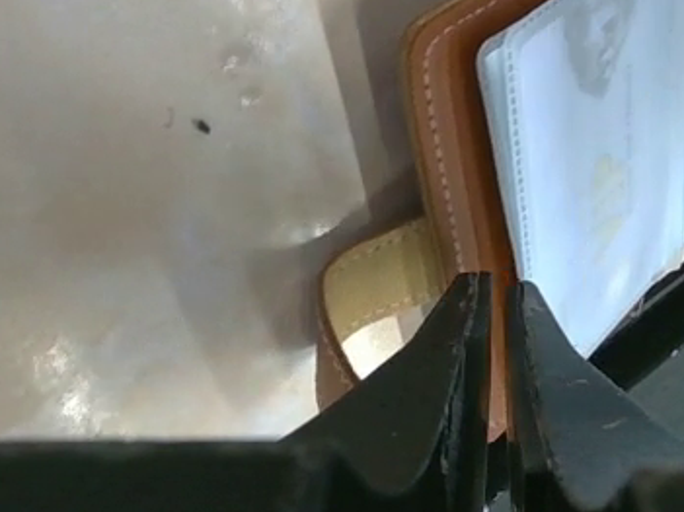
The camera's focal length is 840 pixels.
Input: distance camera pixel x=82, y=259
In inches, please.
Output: 5.1
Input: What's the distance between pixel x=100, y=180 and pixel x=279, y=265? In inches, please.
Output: 1.4
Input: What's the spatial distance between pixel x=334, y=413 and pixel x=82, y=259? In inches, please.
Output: 2.2
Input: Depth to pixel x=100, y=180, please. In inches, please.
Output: 4.9
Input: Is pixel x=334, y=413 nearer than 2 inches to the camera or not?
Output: no
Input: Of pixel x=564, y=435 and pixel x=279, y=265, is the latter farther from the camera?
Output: yes
